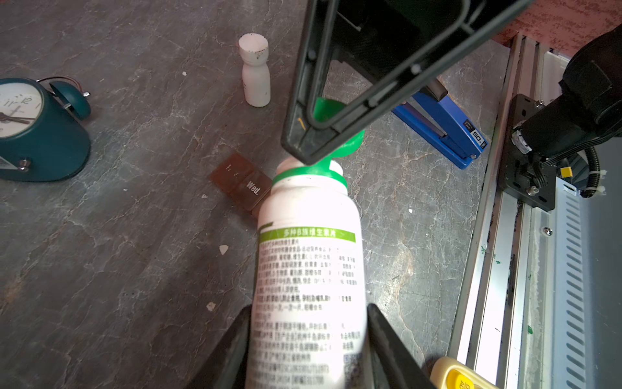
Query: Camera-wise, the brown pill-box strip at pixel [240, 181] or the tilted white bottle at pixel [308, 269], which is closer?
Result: The tilted white bottle
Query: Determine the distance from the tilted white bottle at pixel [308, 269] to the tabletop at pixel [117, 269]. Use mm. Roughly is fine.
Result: 218 millimetres
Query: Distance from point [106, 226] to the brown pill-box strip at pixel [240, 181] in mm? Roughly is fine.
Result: 135 millimetres
